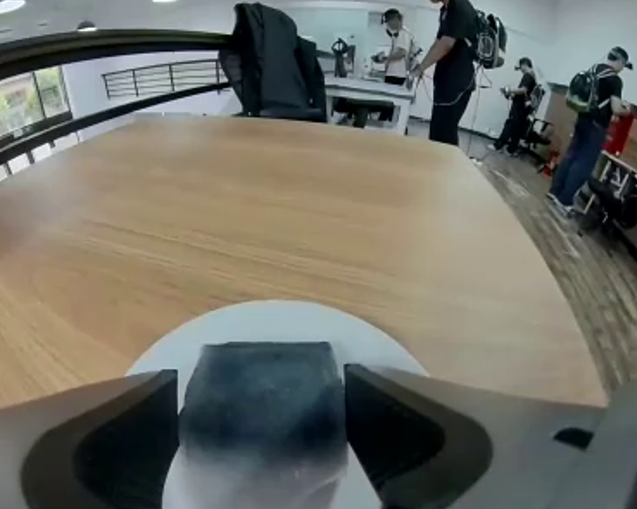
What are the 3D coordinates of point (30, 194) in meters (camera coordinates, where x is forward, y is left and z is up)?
(0.238, 0.423, 0.091)

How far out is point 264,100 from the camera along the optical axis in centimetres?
102.6

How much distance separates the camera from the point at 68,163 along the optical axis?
32.9 centimetres

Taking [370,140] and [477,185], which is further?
[370,140]

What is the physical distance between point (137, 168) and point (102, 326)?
0.288 meters

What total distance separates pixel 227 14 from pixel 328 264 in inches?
277.33

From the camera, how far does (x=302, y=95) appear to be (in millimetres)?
1144

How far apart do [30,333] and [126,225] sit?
0.133 m

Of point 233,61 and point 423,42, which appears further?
point 423,42

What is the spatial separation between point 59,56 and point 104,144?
0.305 meters

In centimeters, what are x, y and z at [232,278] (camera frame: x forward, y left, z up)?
(17.7, 6.0, -1.8)

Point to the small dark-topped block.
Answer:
(261,387)

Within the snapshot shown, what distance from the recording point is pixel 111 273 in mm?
160

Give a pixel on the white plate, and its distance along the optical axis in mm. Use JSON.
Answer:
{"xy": [282, 321], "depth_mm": 143}

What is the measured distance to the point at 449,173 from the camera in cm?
39.0

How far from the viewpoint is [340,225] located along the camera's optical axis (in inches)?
9.64

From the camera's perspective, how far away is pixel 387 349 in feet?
0.456

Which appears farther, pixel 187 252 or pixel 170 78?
pixel 170 78

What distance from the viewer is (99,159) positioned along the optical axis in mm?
341
